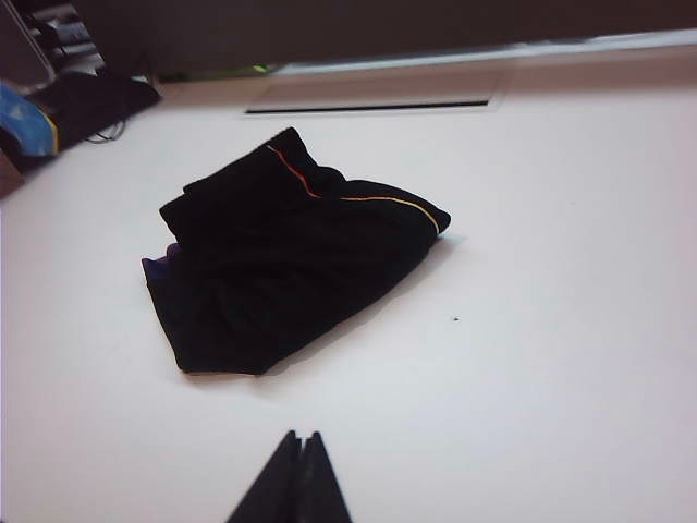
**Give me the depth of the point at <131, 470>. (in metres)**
0.326 meters

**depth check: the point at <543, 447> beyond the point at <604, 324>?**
nope

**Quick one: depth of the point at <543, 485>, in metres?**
0.259 meters

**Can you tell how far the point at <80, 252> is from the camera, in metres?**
0.559 meters

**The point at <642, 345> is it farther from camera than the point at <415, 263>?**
nope

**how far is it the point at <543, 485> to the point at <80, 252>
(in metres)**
0.521 meters

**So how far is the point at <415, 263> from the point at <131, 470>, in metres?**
0.249 meters

